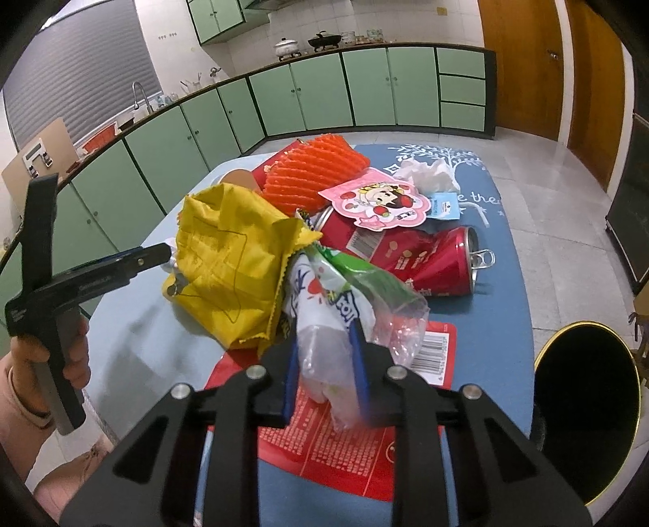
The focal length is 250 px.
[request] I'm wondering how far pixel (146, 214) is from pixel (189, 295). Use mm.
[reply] roughly 1576 mm
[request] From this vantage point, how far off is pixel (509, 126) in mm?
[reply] roughly 1646 mm
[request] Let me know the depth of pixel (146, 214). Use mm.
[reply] roughly 1286 mm
